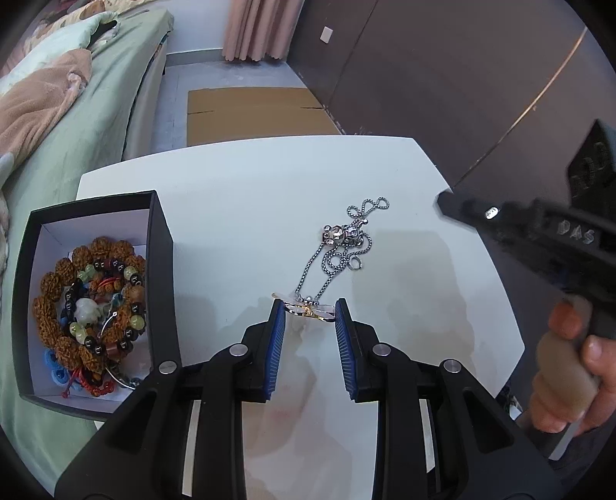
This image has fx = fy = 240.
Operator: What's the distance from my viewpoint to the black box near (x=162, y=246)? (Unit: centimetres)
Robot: 11.9cm.
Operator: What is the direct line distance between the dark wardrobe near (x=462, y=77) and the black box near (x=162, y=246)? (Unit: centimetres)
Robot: 80.6cm.
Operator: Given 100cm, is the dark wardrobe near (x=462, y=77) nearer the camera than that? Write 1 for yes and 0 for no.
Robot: 1
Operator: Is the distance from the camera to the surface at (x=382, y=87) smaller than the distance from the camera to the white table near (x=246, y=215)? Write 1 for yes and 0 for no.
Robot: 0
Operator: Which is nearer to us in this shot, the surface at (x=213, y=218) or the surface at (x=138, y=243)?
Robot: The surface at (x=138, y=243).
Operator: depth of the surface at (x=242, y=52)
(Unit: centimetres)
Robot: 106.0cm.
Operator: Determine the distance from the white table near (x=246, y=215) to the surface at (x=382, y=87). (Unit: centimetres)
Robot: 88.0cm.
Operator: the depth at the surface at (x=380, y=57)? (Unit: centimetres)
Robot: 68.4cm.
